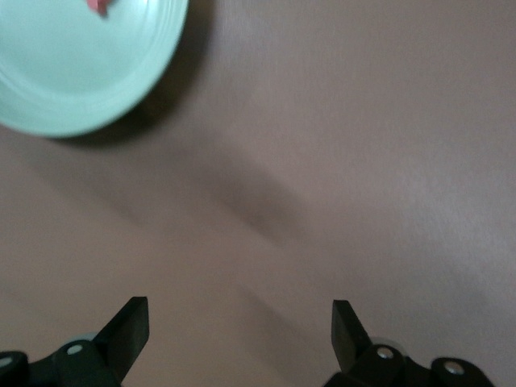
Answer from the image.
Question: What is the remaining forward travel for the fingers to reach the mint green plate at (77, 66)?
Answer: It's 68 millimeters.

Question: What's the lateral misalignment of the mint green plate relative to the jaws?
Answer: From here, 119 millimeters left.

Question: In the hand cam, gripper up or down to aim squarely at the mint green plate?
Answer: It's up.

